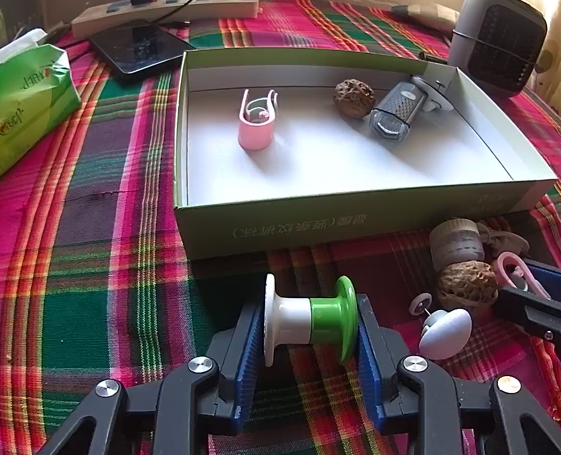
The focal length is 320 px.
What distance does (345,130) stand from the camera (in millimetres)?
205

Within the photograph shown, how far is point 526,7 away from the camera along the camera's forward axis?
0.202 m

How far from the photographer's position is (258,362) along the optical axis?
0.324ft

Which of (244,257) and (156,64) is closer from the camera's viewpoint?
(244,257)

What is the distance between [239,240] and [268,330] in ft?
0.152

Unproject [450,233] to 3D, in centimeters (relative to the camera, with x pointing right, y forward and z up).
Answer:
(8.1, 13.5, -0.3)

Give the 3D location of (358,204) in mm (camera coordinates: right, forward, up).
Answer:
(33, 129, 10)

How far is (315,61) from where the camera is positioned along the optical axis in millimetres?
216

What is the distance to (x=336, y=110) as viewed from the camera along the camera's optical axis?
0.218m

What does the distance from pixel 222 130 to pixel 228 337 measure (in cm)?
13.8

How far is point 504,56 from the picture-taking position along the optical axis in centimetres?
25.2

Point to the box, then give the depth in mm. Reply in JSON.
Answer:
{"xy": [357, 225], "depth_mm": 142}

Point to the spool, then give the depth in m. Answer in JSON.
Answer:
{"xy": [311, 319], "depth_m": 0.103}

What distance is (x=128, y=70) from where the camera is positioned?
221 millimetres

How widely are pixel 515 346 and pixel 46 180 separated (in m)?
0.289

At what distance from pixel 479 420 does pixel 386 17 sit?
1.896ft

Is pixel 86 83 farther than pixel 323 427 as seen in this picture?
Yes

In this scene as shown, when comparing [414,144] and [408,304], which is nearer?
[408,304]

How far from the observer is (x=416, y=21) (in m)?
0.420
